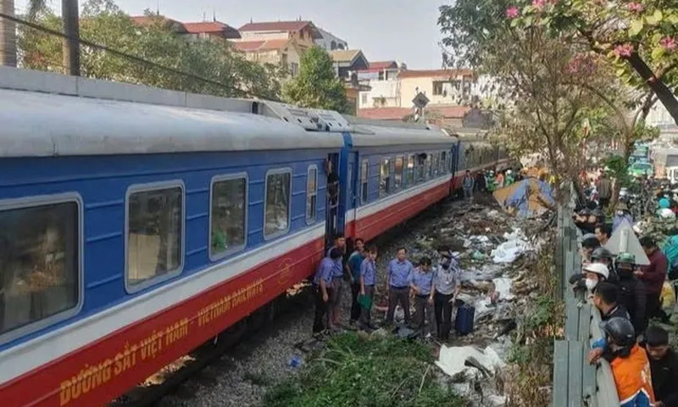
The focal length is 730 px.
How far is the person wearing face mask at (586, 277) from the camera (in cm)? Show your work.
Edges: (573, 290), (606, 264)
True size ≈ 39.7 cm
Apparent size = sqrt((606 - 573)^2 + (290 - 264)^2) = 42 px
Depth = focal length * true size / apparent size = 730 * 39.7 / 42 = 690.0 cm
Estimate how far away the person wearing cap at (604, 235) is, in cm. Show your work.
Edges: (602, 222), (602, 245)
True size ≈ 30.2 cm
Apparent size = 245 - 222 = 23 px
Depth = focal length * true size / apparent size = 730 * 30.2 / 23 = 958.5 cm
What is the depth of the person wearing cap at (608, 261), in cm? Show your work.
Edges: (592, 253), (618, 282)
True size ≈ 40.1 cm
Apparent size = sqrt((618 - 592)^2 + (282 - 253)^2) = 39 px
Depth = focal length * true size / apparent size = 730 * 40.1 / 39 = 750.6 cm
